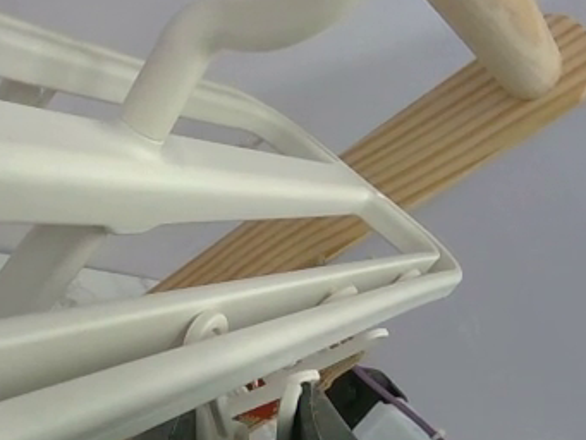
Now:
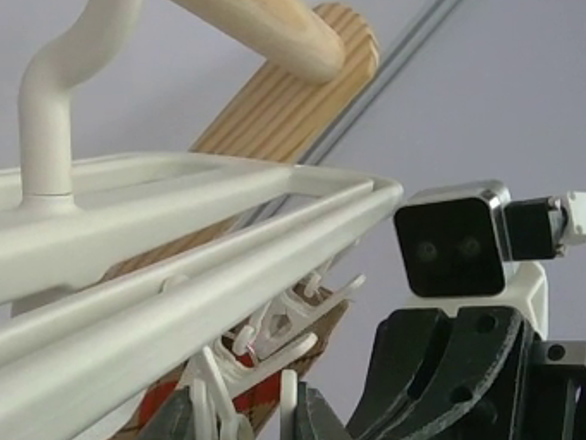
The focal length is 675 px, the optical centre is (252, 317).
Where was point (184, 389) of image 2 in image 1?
moved
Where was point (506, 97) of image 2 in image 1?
out of view
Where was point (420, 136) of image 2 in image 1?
[577, 155]
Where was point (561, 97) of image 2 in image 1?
out of view
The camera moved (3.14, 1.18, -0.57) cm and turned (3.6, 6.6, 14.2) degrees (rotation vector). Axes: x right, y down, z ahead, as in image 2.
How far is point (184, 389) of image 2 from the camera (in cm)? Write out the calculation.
In image 1: it moved, so can't triangulate
Depth ≈ 13.9 cm
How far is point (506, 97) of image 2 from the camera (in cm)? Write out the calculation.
In image 1: out of view, so can't triangulate
Depth ≈ 91.0 cm
